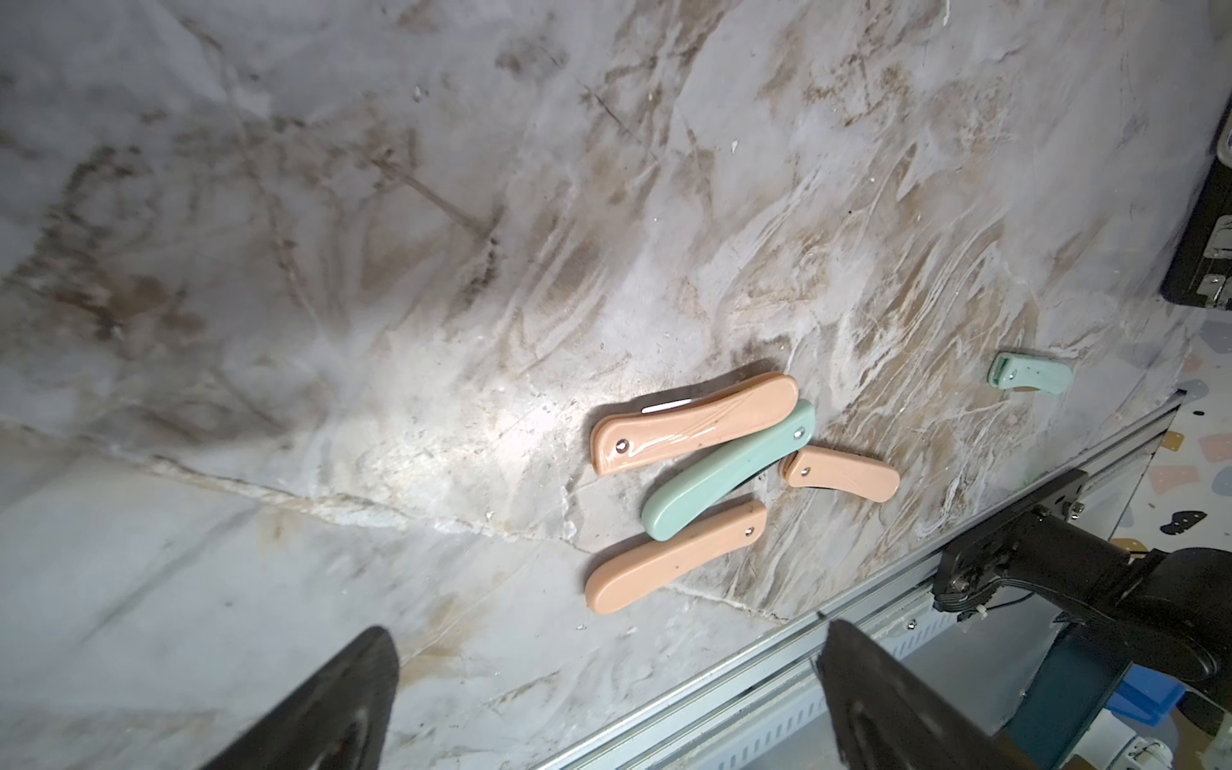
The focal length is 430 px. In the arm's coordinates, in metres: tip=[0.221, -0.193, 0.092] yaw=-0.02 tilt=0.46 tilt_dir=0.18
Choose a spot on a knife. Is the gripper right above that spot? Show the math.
Knife: at (746, 455)
Spot straight below the gripper: (515, 468)
Gap right in the image ≈ 0.103 m
Gap up in the image ≈ -0.015 m (measured in the arm's xy plane; from this camera angle, the point appears above the landing spot)
Image right, in the arm's axes = (cos(yaw), sin(yaw)) = (cos(-0.02), sin(-0.02)) = (1.000, -0.020)
Image up, in the arm's axes = (-sin(yaw), cos(yaw)) = (0.020, 1.000)
Move = gap right · image right + gap up · image up = 0.103 · (1.000, -0.020) + (-0.015) · (0.020, 1.000) = (0.103, -0.017) m
Target = tip + move = (0.221, -0.193) + (0.103, -0.017) = (0.324, -0.210) m
Distance to move = √(0.103² + (-0.017)²) = 0.104 m
Lined up (within 0.02 m)? 0.104 ≥ 0.02, so no
